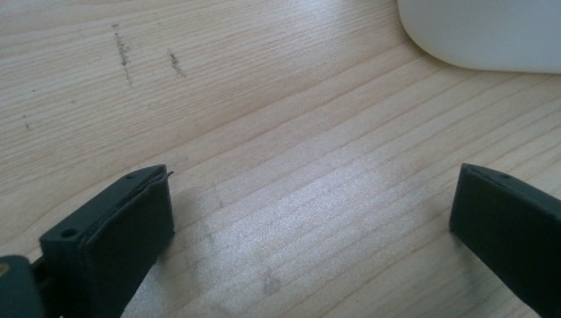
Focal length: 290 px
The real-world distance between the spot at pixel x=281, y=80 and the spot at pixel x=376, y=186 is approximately 60 millimetres.
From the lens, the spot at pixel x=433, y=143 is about 112 millimetres away.
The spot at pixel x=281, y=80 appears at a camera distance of 126 millimetres.
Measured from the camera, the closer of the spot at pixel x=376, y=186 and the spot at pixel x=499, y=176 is the spot at pixel x=499, y=176.
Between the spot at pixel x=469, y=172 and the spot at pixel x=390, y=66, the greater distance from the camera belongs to the spot at pixel x=390, y=66.
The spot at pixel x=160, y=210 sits 77 millimetres from the camera.
